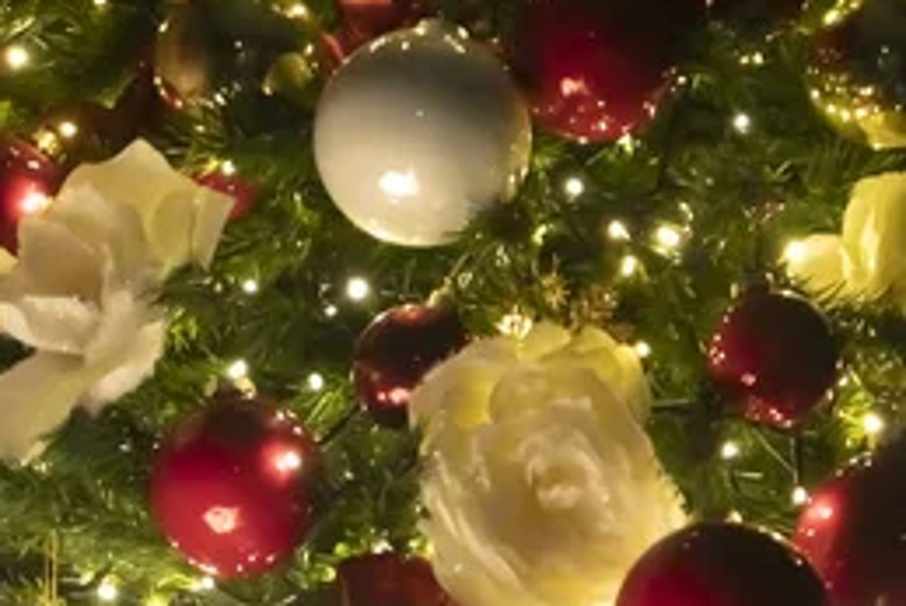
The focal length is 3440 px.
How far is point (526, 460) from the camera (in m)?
1.494
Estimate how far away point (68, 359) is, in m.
1.580
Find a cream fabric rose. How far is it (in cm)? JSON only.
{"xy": [82, 292], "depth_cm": 158.5}
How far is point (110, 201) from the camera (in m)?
1.584
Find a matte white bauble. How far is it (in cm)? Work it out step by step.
Location: (421, 134)
Opposite edges: (348, 215), (494, 54)
Apparent span = √((494 - 348)² + (215 - 54)²) = 217 px
Physical span ≈ 9.8 cm
Distance from the camera = focal length · physical span / apparent span = 3440 · 9.8 / 217 = 155.4 cm
